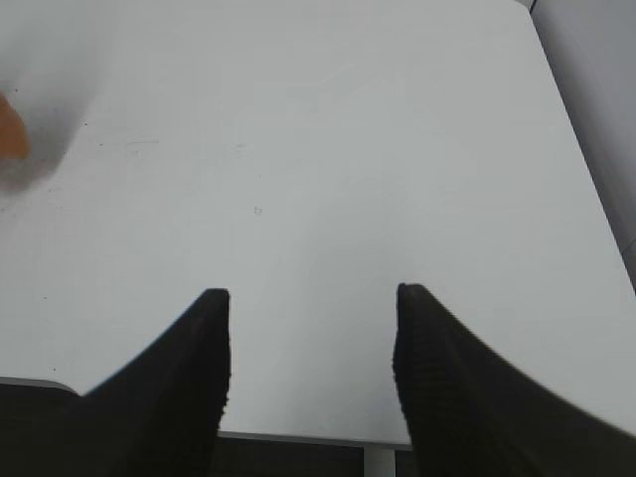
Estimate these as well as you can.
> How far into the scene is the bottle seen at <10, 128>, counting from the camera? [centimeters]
39.9
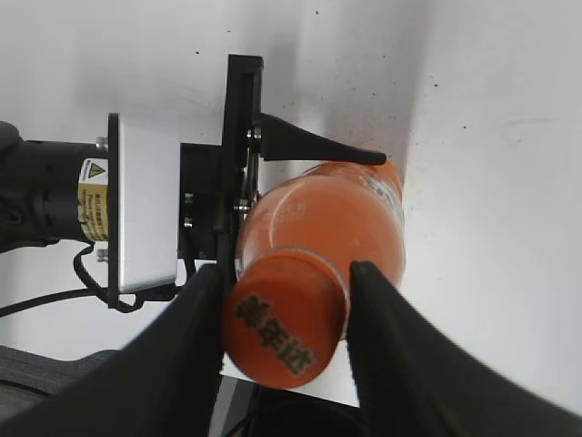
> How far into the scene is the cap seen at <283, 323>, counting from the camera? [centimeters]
10.1
